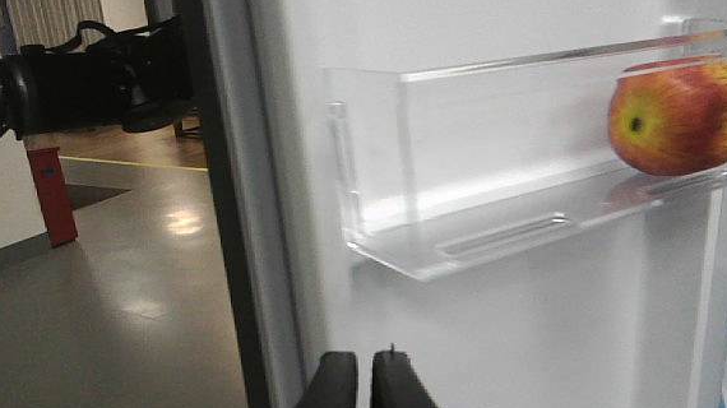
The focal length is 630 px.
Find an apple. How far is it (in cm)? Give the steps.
Location: (681, 119)
Endpoints: (682, 59), (682, 174)
Apparent span = 174 - 59 = 115 px
Actual span ≈ 6.3 cm
Depth = focal length * actual span / apparent span = 630 * 6.3 / 115 = 34.5 cm
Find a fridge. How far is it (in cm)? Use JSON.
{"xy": [449, 116], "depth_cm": 33.3}
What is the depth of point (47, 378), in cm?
231.8
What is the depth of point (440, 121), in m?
0.33
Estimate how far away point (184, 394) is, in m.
2.13
